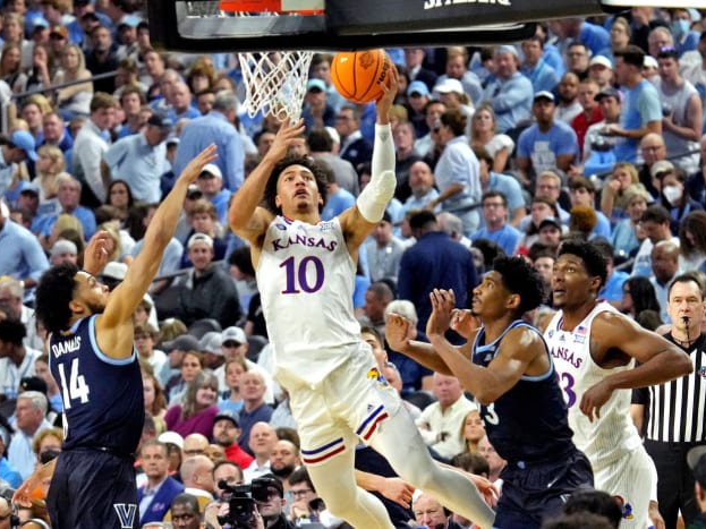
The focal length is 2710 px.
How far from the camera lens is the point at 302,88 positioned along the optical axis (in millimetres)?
15529

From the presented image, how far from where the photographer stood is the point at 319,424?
14844 mm

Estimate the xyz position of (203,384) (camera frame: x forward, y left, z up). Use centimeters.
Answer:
(2179, 120, -97)

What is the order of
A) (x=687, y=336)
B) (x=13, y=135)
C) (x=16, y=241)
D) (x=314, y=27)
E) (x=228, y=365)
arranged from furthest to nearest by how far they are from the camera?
1. (x=13, y=135)
2. (x=16, y=241)
3. (x=228, y=365)
4. (x=687, y=336)
5. (x=314, y=27)

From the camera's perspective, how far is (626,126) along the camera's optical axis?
1059 inches

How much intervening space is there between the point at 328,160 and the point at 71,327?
11909 mm

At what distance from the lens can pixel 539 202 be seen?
2401 cm

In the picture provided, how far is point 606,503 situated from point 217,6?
332 centimetres

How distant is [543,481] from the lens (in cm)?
1361

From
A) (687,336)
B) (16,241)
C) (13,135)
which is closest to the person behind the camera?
(687,336)

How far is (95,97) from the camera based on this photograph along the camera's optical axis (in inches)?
1219

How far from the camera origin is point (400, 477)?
15604mm

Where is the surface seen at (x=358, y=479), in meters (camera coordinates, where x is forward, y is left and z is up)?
(15.97, -0.03, -1.27)

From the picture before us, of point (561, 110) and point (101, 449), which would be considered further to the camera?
point (561, 110)

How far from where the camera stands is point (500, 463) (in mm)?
18405

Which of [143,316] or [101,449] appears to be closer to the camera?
[101,449]

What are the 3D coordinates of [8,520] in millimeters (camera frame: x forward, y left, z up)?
(17542, 2231, -1659)

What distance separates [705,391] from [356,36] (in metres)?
4.71

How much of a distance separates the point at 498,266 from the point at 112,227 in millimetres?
12715

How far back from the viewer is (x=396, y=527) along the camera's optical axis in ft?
53.8

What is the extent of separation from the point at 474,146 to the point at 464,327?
1191 cm

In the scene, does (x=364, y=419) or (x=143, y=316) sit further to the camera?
(x=143, y=316)

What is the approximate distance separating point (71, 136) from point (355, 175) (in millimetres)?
5728
